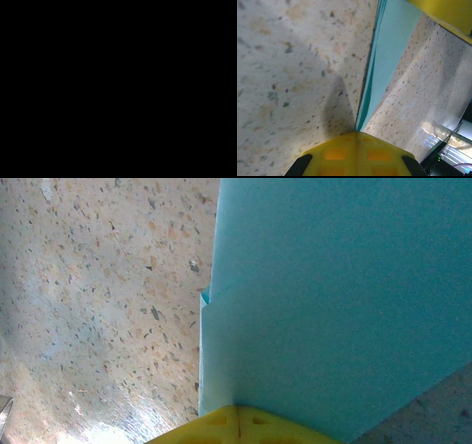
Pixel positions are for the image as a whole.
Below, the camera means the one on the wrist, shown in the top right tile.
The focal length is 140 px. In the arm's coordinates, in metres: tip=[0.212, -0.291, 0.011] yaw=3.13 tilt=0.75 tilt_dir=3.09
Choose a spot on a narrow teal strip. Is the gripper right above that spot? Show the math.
Narrow teal strip: at (389, 47)
Going straight down, the gripper lands at: (354, 138)
Gap right in the picture ~ 0.027 m
Gap up in the picture ~ 0.055 m
Picture right, in the arm's axes = (cos(yaw), sin(yaw)) = (cos(3.13), sin(3.13)) = (-1.000, 0.012)
Picture up, in the arm's axes = (-sin(yaw), cos(yaw)) = (-0.012, -1.000)
Move = gap right * picture right + gap up * picture up = 0.027 * (-1.000, 0.012) + 0.055 * (-0.012, -1.000) = (-0.028, -0.055) m
Target = tip + move = (0.212, -0.291) + (-0.028, -0.055) = (0.184, -0.346) m
Length of the move = sqrt((-0.028)**2 + (-0.055)**2) = 0.062 m
Lined up (within 0.02 m)? 0.062 >= 0.02, so no
